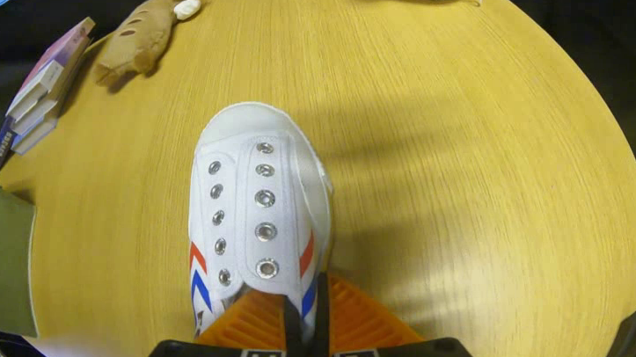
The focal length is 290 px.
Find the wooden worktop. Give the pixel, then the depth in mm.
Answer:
[463,168], 175 mm

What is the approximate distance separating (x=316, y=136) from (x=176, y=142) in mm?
142

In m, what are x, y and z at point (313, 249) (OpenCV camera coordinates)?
(-0.002, 0.039, 0.135)

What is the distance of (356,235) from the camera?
176mm

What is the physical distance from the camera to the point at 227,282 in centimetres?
12.5

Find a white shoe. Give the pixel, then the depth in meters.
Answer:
(254, 202), 0.138 meters

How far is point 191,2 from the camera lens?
35.9 cm

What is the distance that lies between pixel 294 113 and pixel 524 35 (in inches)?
10.19

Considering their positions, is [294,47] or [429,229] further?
[294,47]

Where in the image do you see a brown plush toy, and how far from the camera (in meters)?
(145,35), 0.304 meters

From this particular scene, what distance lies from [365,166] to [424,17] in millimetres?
210

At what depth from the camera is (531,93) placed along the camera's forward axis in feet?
0.592

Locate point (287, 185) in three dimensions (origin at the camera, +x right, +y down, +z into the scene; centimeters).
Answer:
(-1.5, 0.4, 14.3)

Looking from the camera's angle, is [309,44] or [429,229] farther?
[309,44]

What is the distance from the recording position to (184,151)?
0.247 metres

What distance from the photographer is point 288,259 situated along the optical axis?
0.127 m

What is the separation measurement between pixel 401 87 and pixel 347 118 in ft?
0.179

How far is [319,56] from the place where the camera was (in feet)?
0.837

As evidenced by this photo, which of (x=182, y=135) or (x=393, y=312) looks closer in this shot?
(x=393, y=312)

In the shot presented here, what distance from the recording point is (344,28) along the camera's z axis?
0.267 meters
